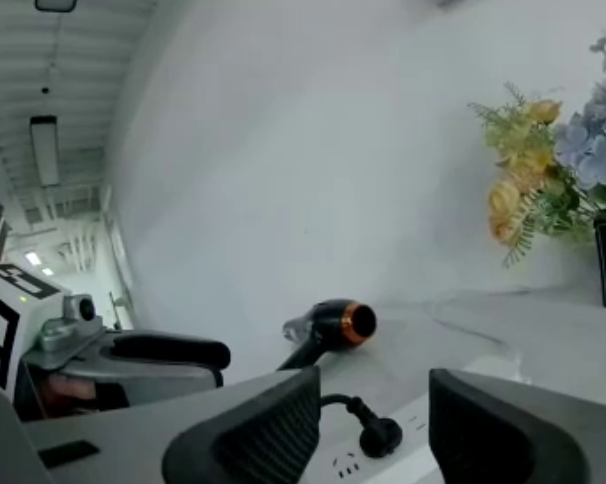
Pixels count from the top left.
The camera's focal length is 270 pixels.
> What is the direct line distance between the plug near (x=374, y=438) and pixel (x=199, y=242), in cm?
118.0
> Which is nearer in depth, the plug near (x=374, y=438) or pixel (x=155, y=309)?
plug near (x=374, y=438)
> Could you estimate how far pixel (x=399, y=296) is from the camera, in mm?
556
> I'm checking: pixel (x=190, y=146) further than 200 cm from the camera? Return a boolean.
false
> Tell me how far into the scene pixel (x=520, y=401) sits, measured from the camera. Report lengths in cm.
6.1
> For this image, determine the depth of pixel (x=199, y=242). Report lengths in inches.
48.1
